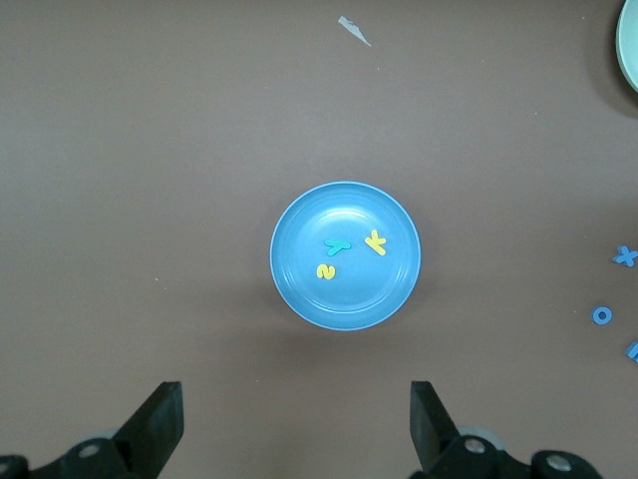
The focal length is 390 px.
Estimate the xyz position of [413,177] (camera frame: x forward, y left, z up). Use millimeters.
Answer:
(520, -123, 90)

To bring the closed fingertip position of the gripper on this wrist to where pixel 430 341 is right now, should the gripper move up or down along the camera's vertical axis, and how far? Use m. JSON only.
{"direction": "down", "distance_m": 0.075}

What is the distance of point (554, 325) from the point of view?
53.5cm

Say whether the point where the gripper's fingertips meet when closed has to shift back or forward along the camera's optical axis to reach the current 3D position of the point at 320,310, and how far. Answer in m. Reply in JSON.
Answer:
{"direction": "forward", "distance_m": 0.361}

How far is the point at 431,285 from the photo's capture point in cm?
53.4

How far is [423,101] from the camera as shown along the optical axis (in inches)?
20.09

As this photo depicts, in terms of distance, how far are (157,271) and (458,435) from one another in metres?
0.51

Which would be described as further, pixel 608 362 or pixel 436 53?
pixel 608 362

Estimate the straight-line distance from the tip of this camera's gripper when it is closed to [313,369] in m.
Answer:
0.40

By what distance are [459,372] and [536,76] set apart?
414 mm

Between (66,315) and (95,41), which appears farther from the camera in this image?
(66,315)

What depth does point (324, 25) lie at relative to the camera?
1.655ft

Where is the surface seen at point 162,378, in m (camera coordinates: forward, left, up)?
(0.556, 0.230, -0.195)

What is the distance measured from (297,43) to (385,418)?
0.53m

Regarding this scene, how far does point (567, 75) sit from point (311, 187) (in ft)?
1.21

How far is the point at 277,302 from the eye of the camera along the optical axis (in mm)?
541

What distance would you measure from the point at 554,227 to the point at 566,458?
0.50m

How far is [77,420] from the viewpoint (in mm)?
565

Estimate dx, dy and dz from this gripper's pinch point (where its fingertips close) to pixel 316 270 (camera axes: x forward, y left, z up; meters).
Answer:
(0.362, -0.003, 0.026)

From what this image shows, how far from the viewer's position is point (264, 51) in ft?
1.67

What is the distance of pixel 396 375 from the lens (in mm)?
547

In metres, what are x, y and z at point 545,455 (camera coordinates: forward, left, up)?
(0.099, -0.058, -0.055)

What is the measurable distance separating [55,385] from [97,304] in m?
0.14

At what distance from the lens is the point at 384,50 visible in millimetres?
506

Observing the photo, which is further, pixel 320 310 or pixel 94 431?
pixel 94 431
